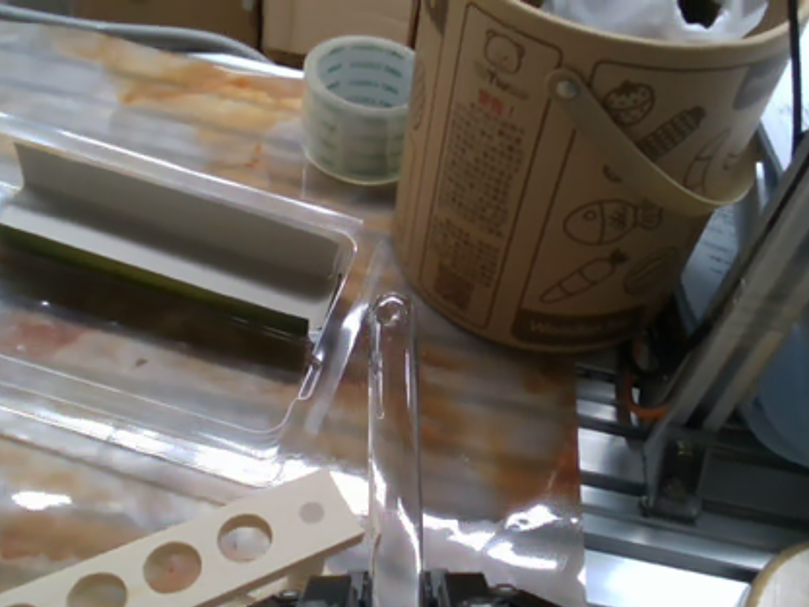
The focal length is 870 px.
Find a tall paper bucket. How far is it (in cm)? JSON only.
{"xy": [577, 148], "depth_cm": 43.1}
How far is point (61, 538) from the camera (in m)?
0.427
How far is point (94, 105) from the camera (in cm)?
64.5
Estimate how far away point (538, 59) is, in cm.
40.5
